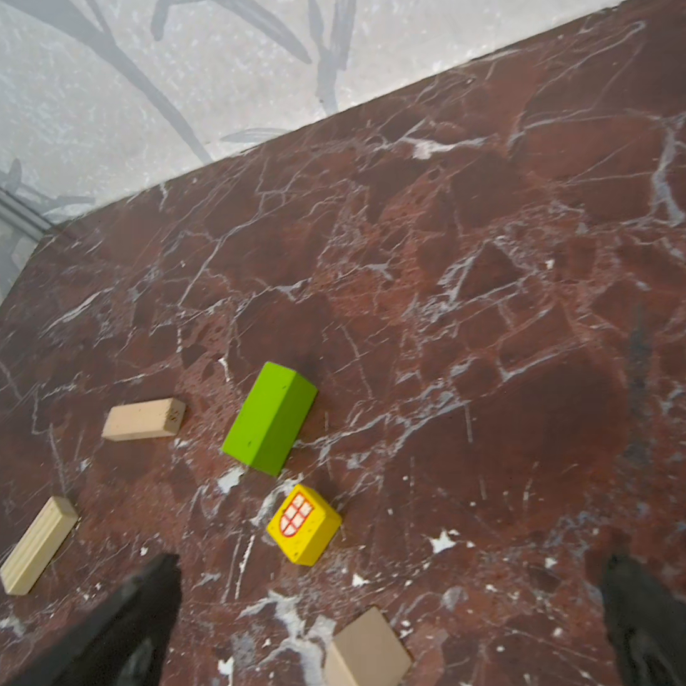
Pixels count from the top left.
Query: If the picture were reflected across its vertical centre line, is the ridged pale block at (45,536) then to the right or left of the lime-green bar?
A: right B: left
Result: A
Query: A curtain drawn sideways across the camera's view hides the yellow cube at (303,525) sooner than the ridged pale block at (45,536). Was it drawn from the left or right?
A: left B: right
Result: B
